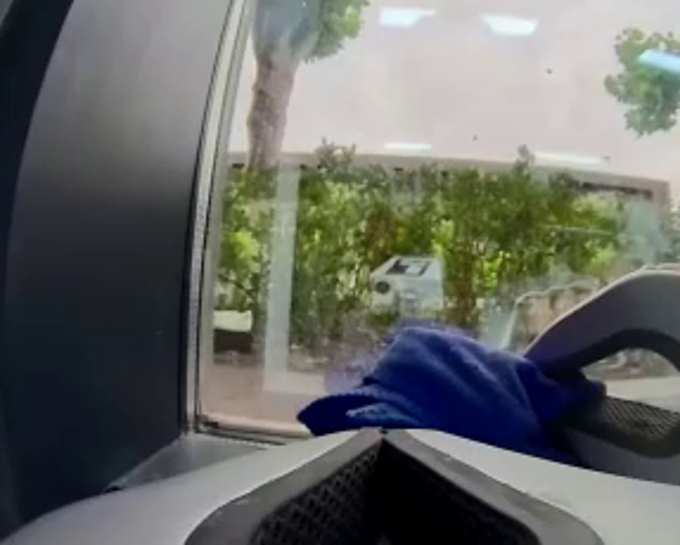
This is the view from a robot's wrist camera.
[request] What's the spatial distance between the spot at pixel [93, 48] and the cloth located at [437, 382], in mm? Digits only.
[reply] 187
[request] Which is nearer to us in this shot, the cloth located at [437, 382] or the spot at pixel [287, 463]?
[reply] spot at pixel [287, 463]
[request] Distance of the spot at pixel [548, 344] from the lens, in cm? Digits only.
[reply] 14
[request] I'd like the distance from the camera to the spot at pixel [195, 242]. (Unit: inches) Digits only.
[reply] 8
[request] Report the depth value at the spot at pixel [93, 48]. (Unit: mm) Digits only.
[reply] 111
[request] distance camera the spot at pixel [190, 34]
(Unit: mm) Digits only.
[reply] 172
